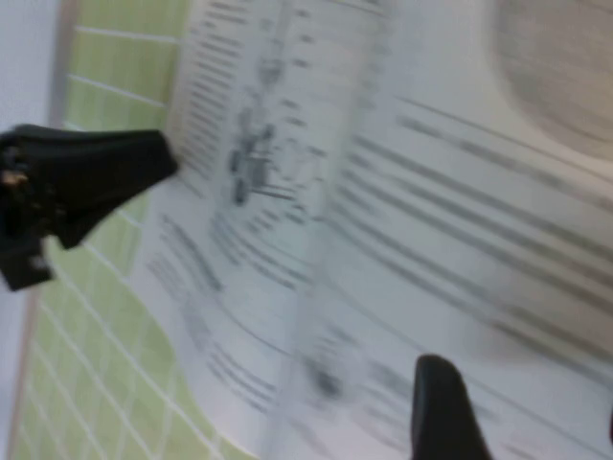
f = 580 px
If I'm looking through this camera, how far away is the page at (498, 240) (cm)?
16.7cm

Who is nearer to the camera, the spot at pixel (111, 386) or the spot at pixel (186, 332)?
The spot at pixel (186, 332)

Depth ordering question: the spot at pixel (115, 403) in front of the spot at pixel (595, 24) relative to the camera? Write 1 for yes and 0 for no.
0

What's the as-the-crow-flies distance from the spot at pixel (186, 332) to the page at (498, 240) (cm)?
18.3cm

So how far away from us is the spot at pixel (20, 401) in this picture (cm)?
54.7cm

